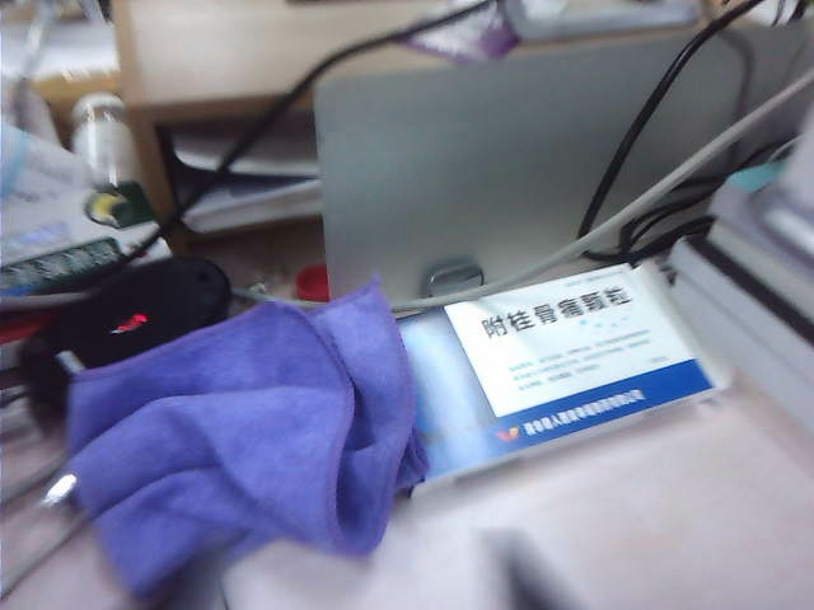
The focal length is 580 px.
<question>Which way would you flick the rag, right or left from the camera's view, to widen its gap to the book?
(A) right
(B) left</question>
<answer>B</answer>
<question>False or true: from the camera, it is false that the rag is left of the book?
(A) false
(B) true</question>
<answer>A</answer>
